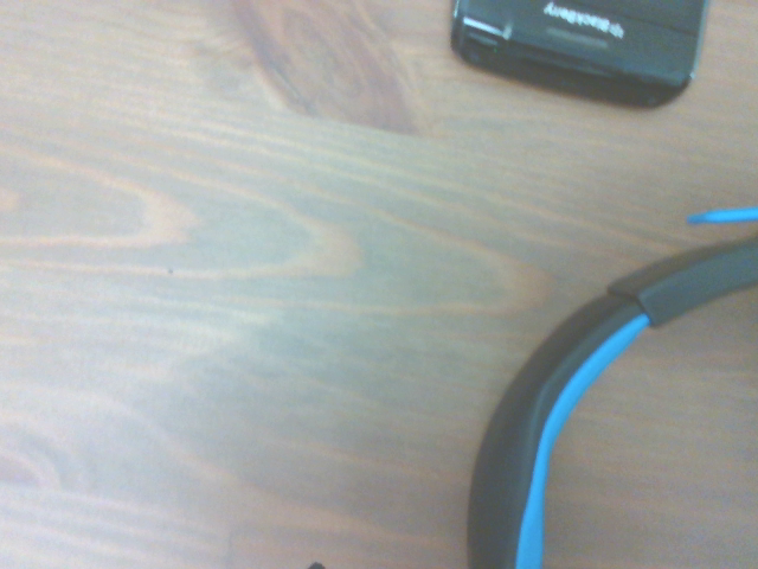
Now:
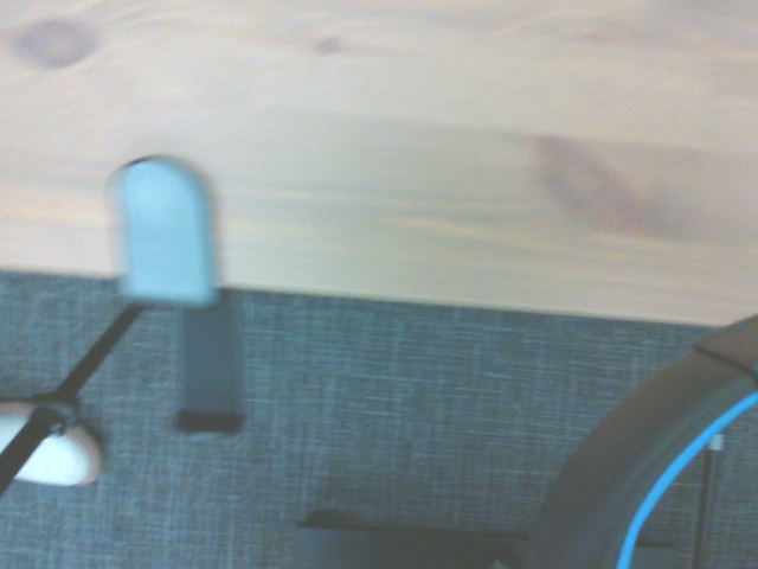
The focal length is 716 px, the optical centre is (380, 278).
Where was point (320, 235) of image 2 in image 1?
out of view
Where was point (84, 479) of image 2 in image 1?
out of view
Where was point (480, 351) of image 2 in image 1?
out of view
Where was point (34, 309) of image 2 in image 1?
out of view
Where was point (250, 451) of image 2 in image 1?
out of view
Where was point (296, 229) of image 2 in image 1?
out of view
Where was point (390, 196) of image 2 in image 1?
out of view
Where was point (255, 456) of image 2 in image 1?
out of view
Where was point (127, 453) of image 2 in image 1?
out of view
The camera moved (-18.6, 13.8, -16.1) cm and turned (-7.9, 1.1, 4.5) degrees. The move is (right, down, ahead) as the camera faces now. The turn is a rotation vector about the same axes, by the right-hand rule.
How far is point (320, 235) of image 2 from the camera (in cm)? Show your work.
Match in image 1: out of view, so can't triangulate
Depth ≈ 34.4 cm
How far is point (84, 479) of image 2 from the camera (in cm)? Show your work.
Match in image 1: out of view, so can't triangulate
Depth ≈ 115.3 cm
